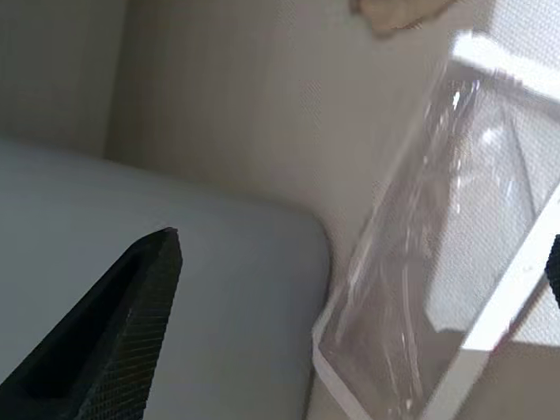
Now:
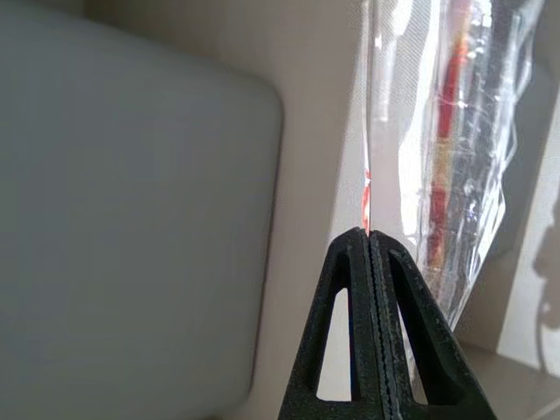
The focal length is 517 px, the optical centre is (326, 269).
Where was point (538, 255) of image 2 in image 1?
out of view
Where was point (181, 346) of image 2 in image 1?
out of view
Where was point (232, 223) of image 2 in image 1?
out of view
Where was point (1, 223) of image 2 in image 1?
out of view
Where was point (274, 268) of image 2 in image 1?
out of view
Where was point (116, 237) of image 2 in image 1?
out of view
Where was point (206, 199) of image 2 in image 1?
[201, 397]
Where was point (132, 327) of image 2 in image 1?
out of view
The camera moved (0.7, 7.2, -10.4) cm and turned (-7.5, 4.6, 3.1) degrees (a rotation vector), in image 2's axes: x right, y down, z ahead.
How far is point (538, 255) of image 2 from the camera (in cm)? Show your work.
In image 1: out of view, so can't triangulate
Depth ~ 66.2 cm
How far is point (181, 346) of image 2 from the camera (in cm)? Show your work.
In image 1: out of view, so can't triangulate
Depth ~ 32.6 cm
